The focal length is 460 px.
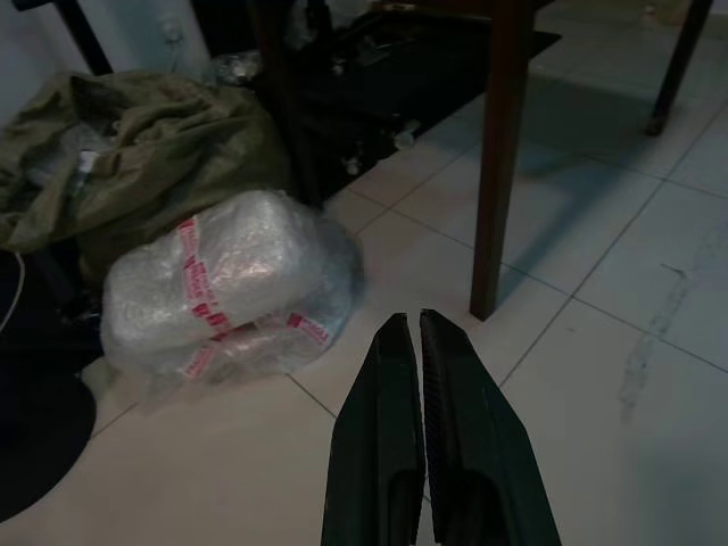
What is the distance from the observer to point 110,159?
882 millimetres

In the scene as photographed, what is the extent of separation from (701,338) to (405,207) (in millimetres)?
764

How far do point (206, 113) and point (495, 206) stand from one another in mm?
648

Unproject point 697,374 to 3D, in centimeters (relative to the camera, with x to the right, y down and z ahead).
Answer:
(63.9, 20.4, 87.5)

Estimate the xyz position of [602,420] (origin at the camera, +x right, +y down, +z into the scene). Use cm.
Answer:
(43.7, 27.8, 83.7)

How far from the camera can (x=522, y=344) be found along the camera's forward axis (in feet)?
3.19

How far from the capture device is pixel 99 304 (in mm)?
1096

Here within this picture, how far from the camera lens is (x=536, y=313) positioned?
1020 millimetres

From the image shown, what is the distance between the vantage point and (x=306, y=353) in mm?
1002

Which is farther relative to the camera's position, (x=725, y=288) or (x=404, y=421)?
(x=725, y=288)

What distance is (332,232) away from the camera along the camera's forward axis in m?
1.14

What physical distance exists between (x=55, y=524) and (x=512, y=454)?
1.07 meters

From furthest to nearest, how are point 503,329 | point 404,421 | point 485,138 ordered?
point 503,329 > point 485,138 > point 404,421

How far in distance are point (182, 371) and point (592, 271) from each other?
95.0 centimetres

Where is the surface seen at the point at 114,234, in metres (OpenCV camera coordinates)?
(-0.511, -0.067, 0.952)

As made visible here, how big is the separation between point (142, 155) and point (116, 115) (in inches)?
11.02

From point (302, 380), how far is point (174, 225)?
42.9 cm

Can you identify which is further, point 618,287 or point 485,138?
point 618,287

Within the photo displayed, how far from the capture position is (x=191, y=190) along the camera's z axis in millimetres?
979

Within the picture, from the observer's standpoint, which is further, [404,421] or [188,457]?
[188,457]

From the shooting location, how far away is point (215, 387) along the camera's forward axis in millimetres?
1006

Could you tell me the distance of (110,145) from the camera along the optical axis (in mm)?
1028

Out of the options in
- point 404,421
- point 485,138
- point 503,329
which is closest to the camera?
point 404,421
